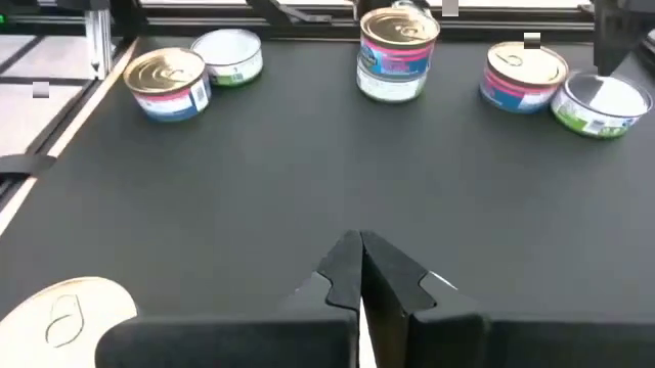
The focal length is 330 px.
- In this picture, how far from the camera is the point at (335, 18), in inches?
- That's 19.3 inches.
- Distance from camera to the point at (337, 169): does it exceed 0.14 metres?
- yes
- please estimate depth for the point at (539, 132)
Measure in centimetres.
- Around 36.7 centimetres.
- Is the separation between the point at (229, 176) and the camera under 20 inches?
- yes
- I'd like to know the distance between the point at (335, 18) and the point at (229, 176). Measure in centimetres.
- The distance is about 31.1 centimetres.
